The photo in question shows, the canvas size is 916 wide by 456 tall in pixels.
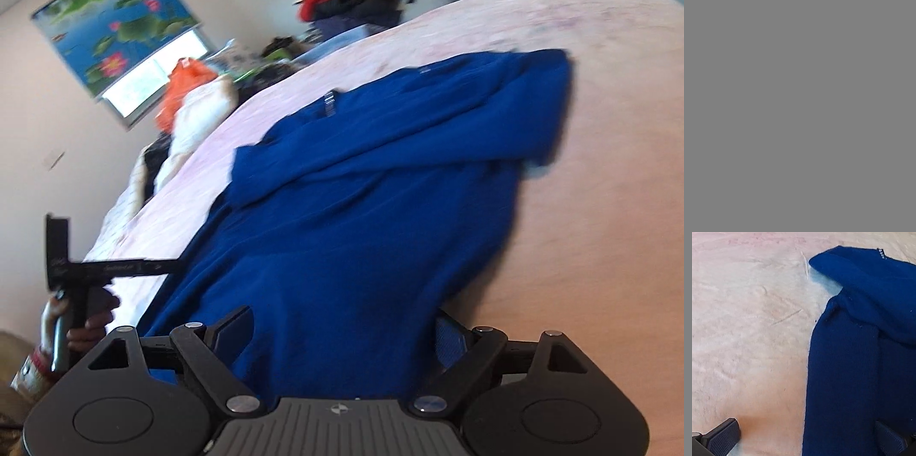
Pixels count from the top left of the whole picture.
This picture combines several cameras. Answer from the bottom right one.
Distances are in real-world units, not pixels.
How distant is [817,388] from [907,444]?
0.284 feet

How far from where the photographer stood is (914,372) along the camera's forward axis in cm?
18.4

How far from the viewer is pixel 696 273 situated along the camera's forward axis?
0.886 ft

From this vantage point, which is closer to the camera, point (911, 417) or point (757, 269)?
point (911, 417)

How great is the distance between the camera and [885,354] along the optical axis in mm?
194

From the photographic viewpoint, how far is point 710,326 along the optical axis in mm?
203

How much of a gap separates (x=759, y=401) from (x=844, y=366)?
7.3 centimetres

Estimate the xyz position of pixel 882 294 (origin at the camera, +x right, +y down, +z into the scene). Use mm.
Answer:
(84, -55, 225)

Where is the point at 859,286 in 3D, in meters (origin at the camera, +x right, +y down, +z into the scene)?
(0.059, -0.063, 0.229)

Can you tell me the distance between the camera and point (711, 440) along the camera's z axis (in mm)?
93

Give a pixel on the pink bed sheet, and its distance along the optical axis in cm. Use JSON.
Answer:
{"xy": [697, 313], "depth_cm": 21.4}

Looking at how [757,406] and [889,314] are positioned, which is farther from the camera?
[889,314]

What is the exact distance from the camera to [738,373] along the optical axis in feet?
0.560

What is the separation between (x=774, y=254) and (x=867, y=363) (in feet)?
0.780

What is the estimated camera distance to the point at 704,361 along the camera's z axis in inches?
6.84

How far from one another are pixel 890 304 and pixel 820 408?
13.4cm

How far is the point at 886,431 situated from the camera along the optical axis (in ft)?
0.361

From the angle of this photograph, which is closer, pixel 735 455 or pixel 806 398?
pixel 735 455
